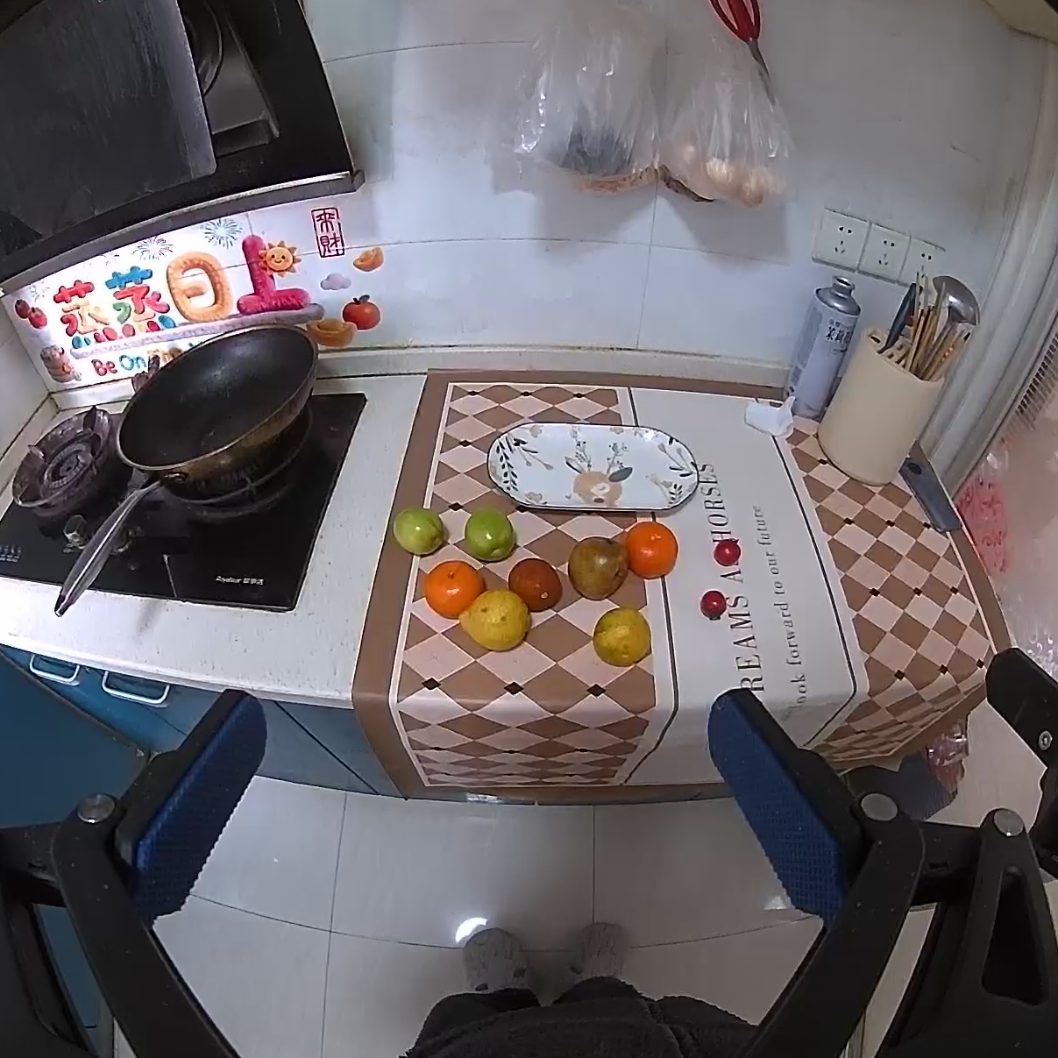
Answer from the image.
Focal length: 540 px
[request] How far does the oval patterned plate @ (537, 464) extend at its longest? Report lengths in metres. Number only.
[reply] 0.280
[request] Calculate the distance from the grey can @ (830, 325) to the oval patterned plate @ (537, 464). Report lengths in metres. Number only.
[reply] 0.505
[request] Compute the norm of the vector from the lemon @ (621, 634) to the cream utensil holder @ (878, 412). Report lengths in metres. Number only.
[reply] 0.510
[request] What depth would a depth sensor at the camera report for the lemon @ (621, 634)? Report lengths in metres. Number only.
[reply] 0.503
